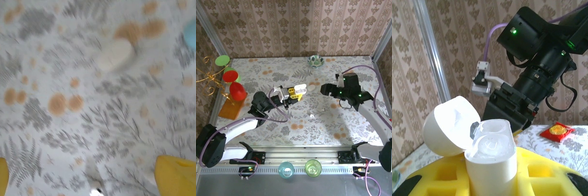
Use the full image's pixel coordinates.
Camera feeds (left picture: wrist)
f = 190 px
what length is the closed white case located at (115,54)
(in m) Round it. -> 0.06m
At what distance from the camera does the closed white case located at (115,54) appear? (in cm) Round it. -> 28cm
